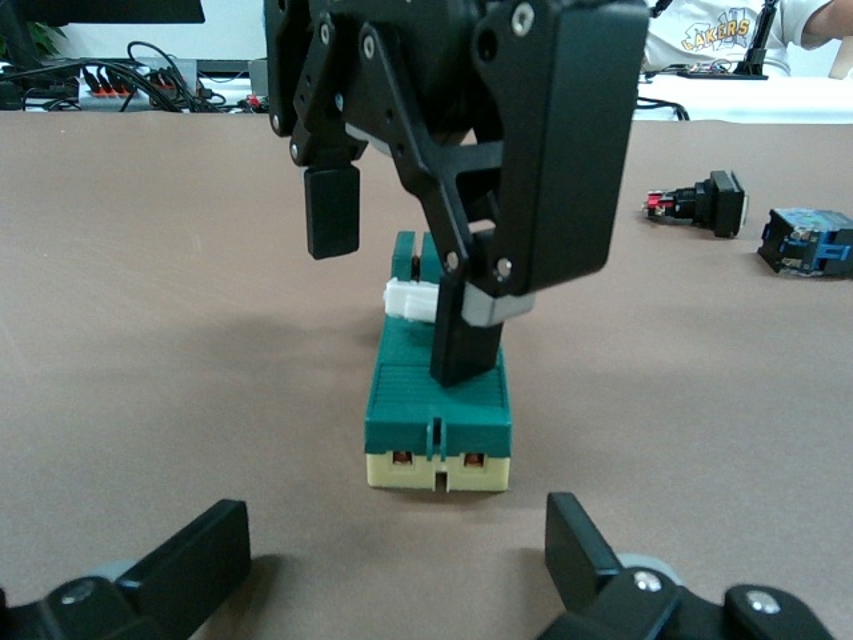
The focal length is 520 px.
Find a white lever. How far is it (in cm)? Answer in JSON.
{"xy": [416, 302], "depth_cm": 16.8}
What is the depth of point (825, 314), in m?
0.261
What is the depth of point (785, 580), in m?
0.138
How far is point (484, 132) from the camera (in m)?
0.146
